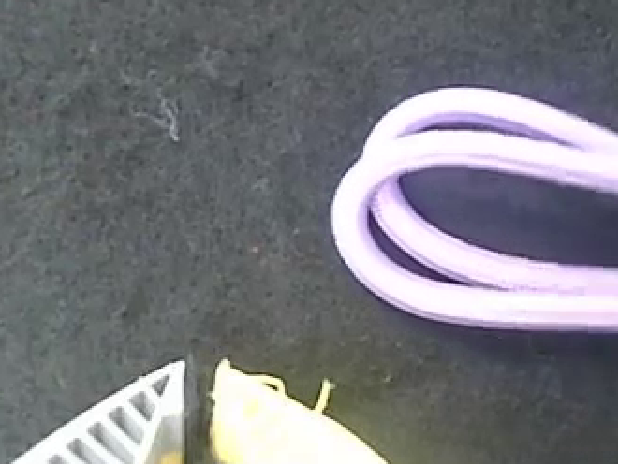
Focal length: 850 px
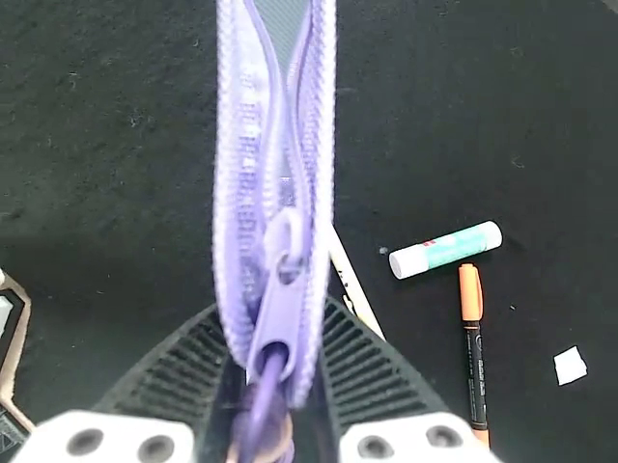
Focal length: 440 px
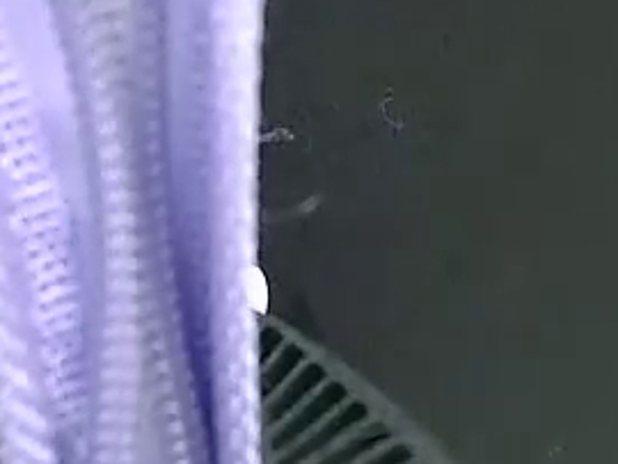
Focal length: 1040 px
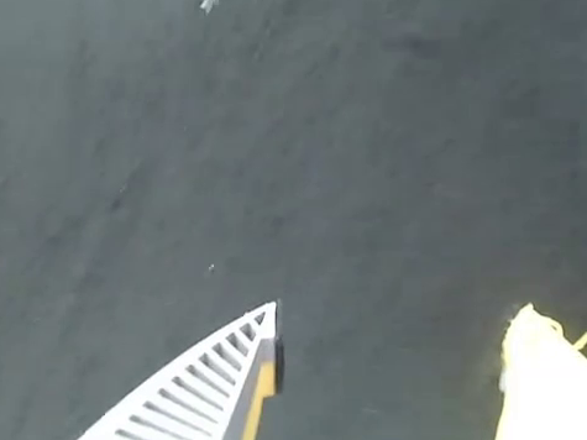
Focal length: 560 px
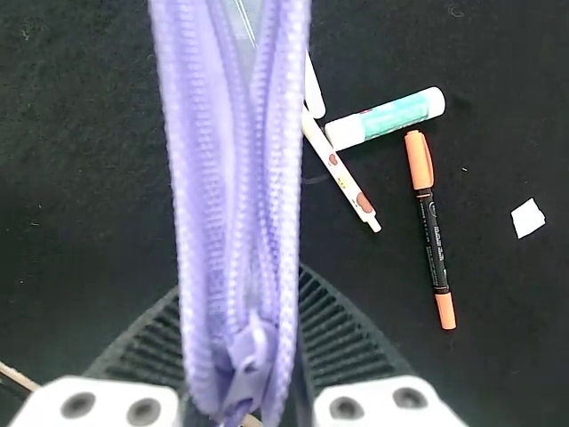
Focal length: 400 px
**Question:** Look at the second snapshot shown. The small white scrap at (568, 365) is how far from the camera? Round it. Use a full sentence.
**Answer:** The scene depth at the small white scrap at (568, 365) is 32 centimeters.

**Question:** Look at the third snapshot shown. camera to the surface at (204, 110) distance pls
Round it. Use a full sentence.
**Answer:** Along the camera's viewing axis, the surface at (204, 110) is 9 centimeters out.

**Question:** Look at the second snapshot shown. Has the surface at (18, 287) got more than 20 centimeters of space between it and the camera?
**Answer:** Yes

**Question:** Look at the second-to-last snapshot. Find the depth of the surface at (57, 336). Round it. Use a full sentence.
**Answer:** Relative to the camera, the surface at (57, 336) sits at a depth of 24 centimeters.

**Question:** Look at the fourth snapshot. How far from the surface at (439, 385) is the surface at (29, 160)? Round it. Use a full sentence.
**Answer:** Taking depth into account, the surface at (29, 160) and the surface at (439, 385) are 21 centimeters apart.

